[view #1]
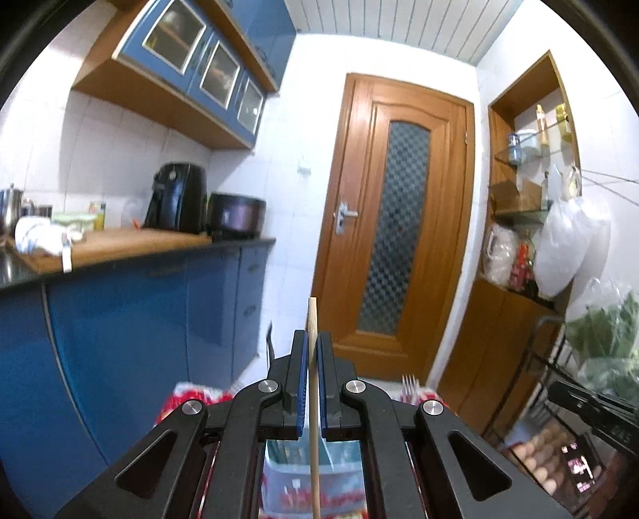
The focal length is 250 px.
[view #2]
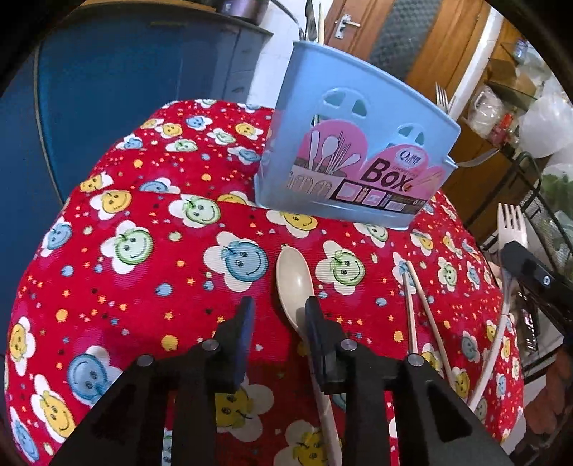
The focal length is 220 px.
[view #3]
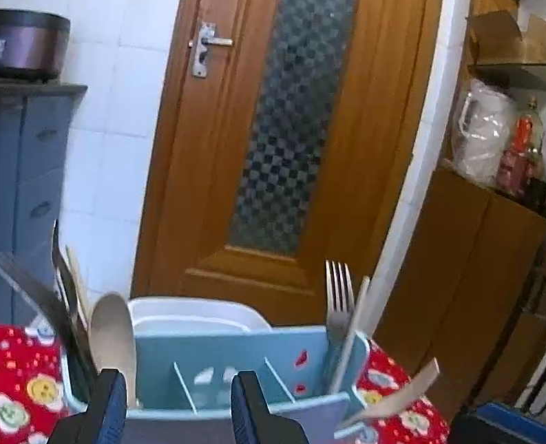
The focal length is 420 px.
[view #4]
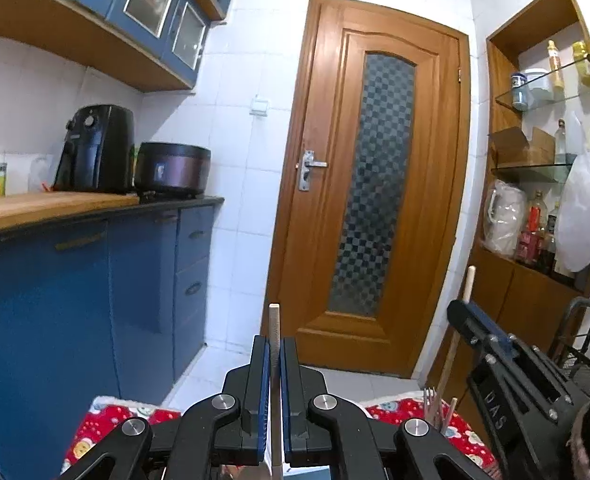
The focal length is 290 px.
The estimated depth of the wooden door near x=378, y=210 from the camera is one hundred twenty-nine centimetres.
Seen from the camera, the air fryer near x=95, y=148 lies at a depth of sixty-six centimetres.
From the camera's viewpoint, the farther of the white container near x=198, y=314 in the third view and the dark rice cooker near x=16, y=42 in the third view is the dark rice cooker.
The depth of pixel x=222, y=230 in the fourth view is one hundred thirty-five centimetres.
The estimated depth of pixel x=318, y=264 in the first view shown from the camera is one hundred thirty-nine centimetres.
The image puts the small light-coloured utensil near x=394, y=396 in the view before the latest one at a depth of twenty-four centimetres.
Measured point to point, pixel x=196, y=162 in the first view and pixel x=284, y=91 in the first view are seventy-two centimetres apart.
